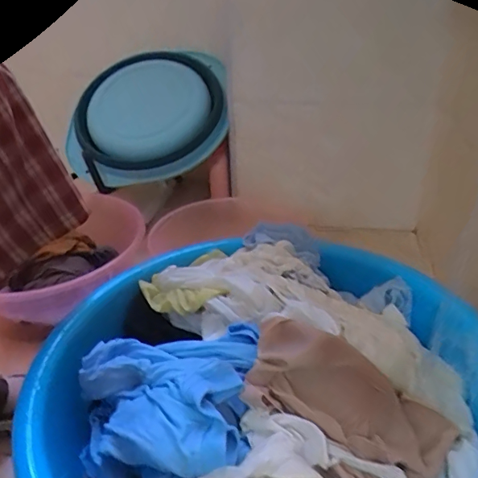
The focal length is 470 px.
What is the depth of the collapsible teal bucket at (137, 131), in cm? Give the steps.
Edges: (69, 124), (229, 124)
Real size ≈ 35.4 cm
Apparent size = 229 − 69 = 160 px
Depth = focal length × real size ÷ apparent size = 470 × 35.4 ÷ 160 = 104.0 cm
